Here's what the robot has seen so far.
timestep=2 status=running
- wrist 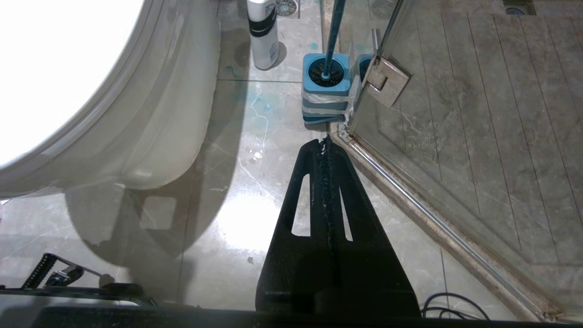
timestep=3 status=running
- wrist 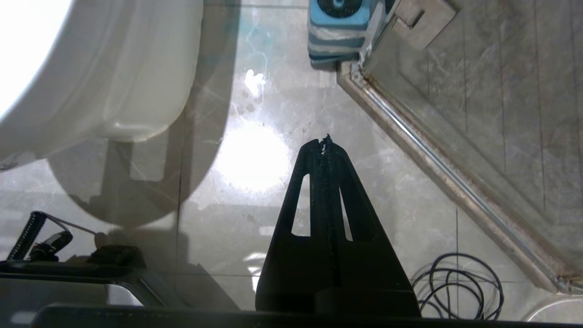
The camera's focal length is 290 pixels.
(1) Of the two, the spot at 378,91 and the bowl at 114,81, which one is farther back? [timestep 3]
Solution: The spot at 378,91.
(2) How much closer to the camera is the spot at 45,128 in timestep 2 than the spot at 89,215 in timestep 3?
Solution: 37.7cm.
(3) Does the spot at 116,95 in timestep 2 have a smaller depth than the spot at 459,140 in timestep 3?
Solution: Yes.
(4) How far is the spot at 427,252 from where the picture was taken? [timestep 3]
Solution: Around 59.3cm.
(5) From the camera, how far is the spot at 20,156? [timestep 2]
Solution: Around 23.3cm.
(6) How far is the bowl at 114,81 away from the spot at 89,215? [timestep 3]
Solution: Around 38.6cm.
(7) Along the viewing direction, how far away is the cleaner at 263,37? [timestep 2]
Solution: Around 71.9cm.
